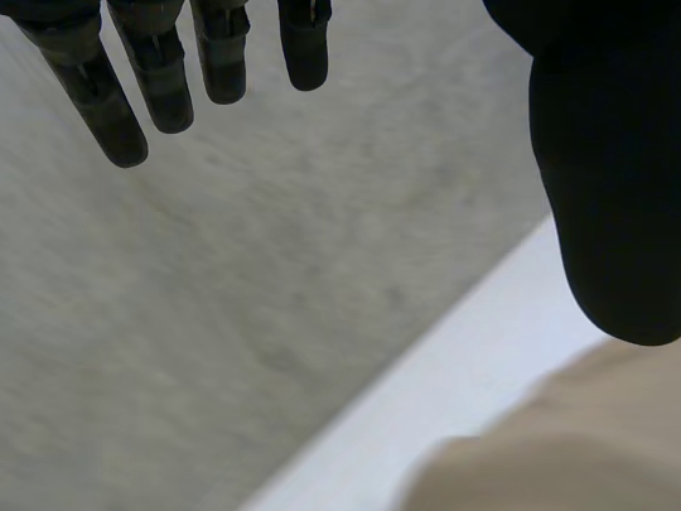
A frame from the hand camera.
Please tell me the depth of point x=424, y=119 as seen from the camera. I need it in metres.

0.744 metres.

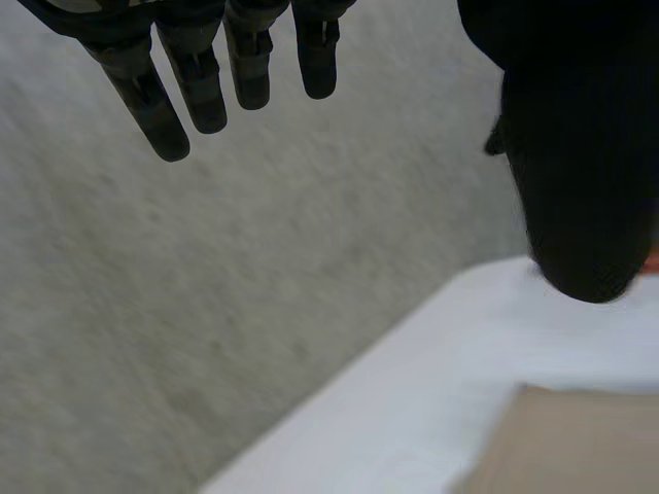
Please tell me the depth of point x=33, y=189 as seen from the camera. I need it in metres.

0.494 metres.

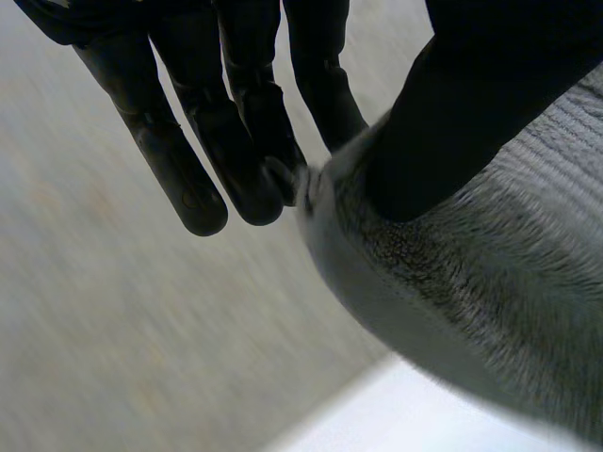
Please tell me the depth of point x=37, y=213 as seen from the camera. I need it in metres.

0.462 metres.

